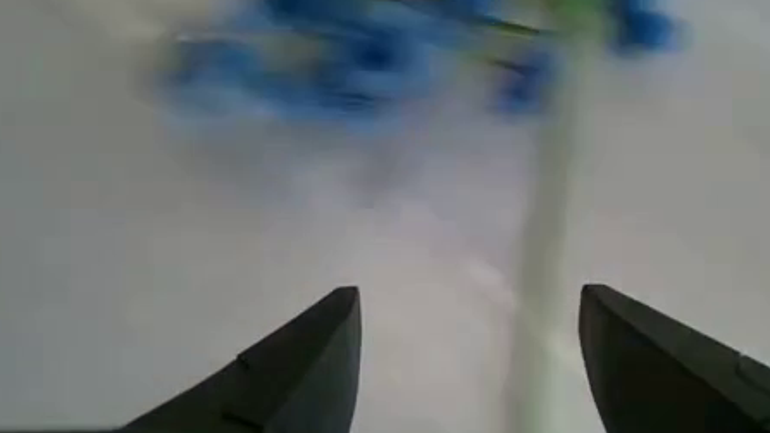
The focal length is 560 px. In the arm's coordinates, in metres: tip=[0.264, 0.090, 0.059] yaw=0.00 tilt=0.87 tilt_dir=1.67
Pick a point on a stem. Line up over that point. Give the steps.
Stem: pixel (541, 335)
Spot straight below the gripper: (488, 387)
Offset right in the picture ≈ 0.018 m
Offset up in the picture ≈ 0.016 m
Picture right, in the arm's axes = (cos(yaw), sin(yaw)) = (cos(0.00), sin(0.00)) = (1.000, 0.000)
Picture up, in the arm's axes = (-sin(yaw), cos(yaw)) = (0.000, 1.000)
Move = offset right × picture right + offset up × picture up = 0.018 × (1.000, 0.000) + 0.016 × (0.000, 1.000) = (0.018, 0.016) m
Goal = tip + move = (0.264, 0.090) + (0.018, 0.016) = (0.282, 0.106) m
Distance to move = √(0.018² + 0.016²) = 0.024 m
Already lined up (within 0.02 m)? 0.024 ≥ 0.02, so no
